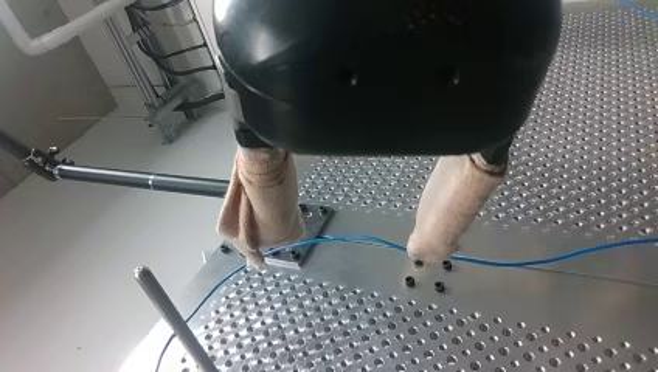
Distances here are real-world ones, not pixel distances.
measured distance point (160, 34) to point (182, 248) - 1.18 meters
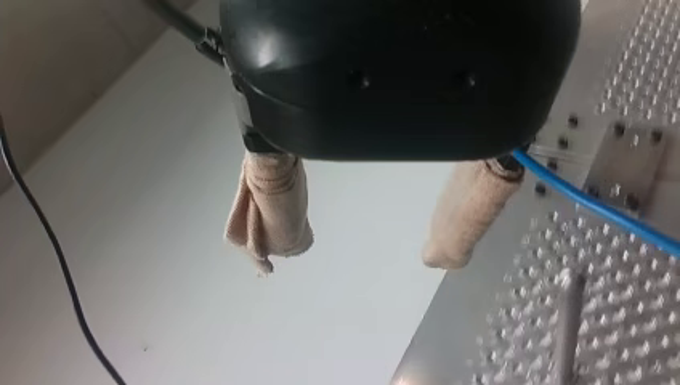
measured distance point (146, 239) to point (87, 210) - 0.36 meters
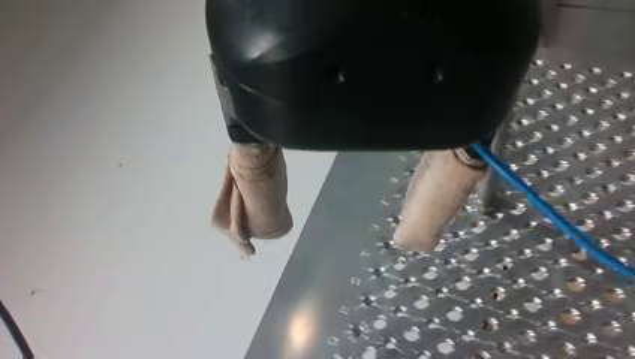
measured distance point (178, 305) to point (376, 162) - 0.17 meters
